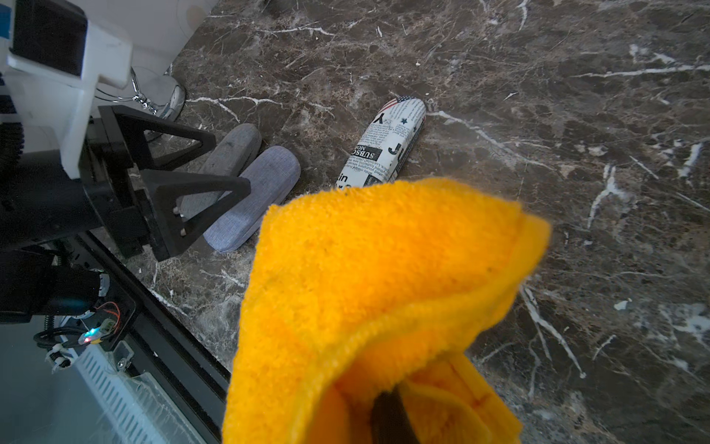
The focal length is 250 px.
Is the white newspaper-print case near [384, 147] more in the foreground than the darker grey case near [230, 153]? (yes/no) Yes.
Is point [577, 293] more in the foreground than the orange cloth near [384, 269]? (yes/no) No.
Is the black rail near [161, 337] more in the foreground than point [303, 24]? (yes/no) Yes.
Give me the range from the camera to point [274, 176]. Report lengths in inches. About 13.2 in.
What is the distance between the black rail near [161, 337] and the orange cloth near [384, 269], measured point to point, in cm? I get 40.8 cm.
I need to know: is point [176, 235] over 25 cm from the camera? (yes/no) No.
